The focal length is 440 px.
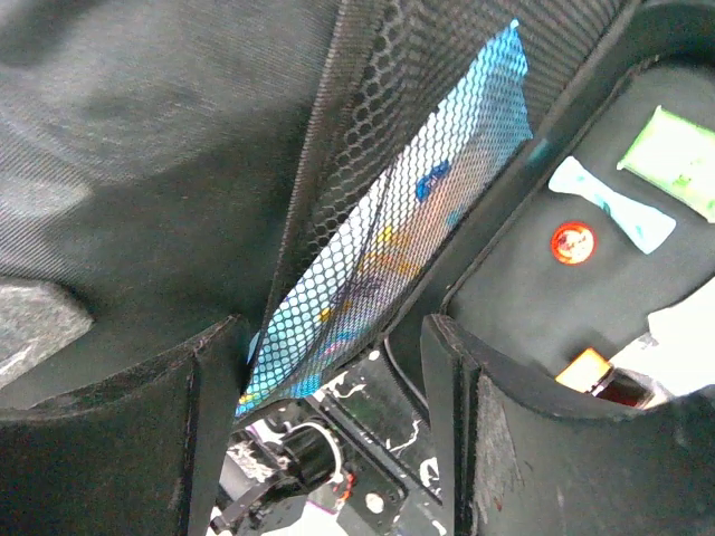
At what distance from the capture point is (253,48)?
8.1 centimetres

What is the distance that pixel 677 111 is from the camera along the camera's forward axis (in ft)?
0.794

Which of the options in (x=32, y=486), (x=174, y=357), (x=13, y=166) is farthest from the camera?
(x=174, y=357)

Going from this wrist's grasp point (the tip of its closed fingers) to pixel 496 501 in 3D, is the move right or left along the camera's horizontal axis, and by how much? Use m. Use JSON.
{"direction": "right", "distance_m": 0.032}

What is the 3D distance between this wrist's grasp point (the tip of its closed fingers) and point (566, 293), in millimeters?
207

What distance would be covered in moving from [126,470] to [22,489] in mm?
17

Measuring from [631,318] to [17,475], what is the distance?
299mm

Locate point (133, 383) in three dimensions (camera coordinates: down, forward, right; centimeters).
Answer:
(2.1, 8.3, -4.3)

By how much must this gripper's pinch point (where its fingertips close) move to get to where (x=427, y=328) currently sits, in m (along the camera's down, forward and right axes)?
(0.000, -0.015, 0.029)

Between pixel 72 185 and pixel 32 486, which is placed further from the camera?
pixel 72 185

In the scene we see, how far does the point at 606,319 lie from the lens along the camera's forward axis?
10.94 inches

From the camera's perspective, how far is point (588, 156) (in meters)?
0.274

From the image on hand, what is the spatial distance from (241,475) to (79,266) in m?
0.329

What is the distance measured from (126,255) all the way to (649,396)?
267mm

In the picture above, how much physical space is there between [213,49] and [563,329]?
0.288 meters

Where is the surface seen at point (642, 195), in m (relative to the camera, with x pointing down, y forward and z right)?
(-0.045, 0.258, 0.169)

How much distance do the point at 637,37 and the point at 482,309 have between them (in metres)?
0.193

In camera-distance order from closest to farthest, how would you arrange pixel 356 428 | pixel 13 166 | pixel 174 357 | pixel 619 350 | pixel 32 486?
pixel 32 486 → pixel 13 166 → pixel 174 357 → pixel 619 350 → pixel 356 428

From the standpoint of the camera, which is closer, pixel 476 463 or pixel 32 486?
pixel 32 486

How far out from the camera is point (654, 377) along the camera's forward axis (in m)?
0.244

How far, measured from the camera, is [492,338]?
13.04 inches

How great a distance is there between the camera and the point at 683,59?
0.774 feet

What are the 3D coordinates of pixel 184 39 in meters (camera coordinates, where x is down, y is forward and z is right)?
(-0.041, 0.076, -0.030)

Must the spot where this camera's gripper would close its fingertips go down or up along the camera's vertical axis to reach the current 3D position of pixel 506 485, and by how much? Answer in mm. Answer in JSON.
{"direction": "down", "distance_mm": 18}

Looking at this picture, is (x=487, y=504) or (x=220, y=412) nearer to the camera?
(x=487, y=504)

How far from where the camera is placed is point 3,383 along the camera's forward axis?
0.087 m

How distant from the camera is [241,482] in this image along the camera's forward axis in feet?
1.176
